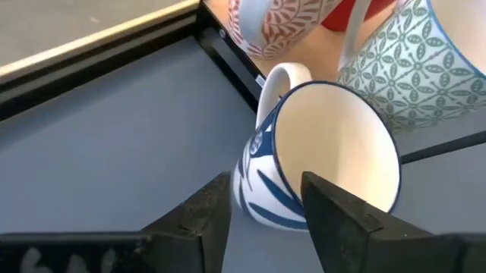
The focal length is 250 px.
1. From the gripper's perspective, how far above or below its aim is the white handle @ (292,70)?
4.3 cm up.
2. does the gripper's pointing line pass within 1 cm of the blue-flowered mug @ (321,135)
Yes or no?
No.
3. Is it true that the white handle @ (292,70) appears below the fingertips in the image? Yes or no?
No.
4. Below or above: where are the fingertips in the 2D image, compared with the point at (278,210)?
Above.
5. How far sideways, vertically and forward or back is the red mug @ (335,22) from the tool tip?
8.2 cm right, 8.2 cm up, 18.2 cm forward.
